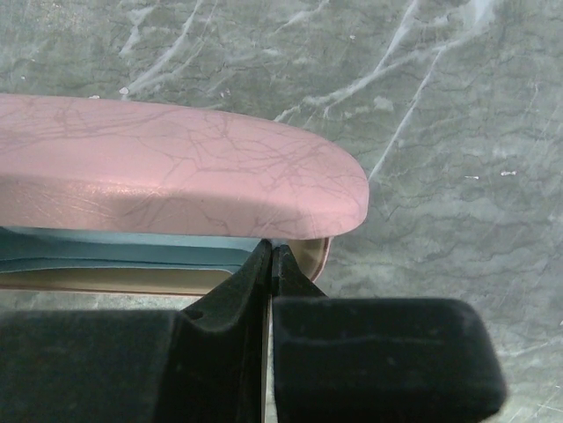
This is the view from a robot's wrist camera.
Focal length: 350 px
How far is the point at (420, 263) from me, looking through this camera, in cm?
Somewhere near 16.3 centimeters.
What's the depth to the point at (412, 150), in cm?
Around 15.3 centimeters.
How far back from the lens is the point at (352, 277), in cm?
I'd estimate 16.3 centimeters.
